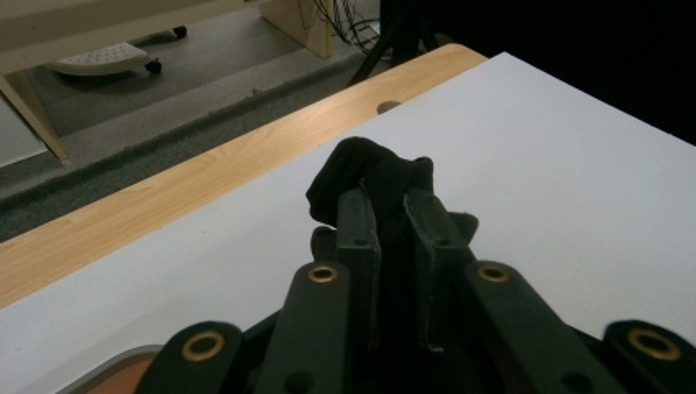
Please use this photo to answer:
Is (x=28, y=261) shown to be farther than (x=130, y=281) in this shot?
Yes

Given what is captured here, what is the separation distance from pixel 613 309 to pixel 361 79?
4.337ft

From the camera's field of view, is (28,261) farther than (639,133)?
No

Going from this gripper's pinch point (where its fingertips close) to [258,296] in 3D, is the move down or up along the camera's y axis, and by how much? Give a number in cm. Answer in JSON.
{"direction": "down", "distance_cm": 8.1}

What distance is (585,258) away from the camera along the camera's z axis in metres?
0.356

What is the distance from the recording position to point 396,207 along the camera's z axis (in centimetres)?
11.4

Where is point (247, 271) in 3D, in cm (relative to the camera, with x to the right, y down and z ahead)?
(-9.4, 6.9, 33.1)

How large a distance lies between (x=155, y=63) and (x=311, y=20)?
713mm

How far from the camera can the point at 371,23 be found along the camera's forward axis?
71.43 inches

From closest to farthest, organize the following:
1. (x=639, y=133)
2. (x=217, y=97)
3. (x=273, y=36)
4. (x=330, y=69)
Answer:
(x=639, y=133) < (x=217, y=97) < (x=330, y=69) < (x=273, y=36)

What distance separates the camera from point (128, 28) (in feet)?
3.732

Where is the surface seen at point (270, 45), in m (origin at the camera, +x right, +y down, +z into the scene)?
(-0.390, -0.757, 1.767)

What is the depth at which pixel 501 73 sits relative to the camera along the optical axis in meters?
0.567

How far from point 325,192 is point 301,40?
1825 millimetres

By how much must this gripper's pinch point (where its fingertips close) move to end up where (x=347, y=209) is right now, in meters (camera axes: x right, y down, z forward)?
(-0.010, -0.004, -0.014)

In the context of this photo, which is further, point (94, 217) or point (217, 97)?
point (217, 97)

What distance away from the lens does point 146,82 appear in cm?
152.6

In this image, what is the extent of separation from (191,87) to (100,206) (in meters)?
1.282

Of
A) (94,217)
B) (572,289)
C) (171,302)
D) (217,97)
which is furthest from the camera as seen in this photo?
(217,97)

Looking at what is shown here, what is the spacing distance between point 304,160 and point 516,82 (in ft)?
1.197

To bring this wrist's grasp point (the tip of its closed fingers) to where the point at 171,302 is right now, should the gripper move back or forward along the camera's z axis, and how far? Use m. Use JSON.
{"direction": "forward", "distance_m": 0.195}

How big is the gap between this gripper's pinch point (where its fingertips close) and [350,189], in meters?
0.019

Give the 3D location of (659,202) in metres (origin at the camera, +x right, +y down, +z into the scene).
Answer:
(0.358, 0.006, 0.407)

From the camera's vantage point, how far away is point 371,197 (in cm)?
11.8

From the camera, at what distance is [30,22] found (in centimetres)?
97.6

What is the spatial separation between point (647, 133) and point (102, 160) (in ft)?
4.842

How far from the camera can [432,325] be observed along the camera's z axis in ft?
0.257
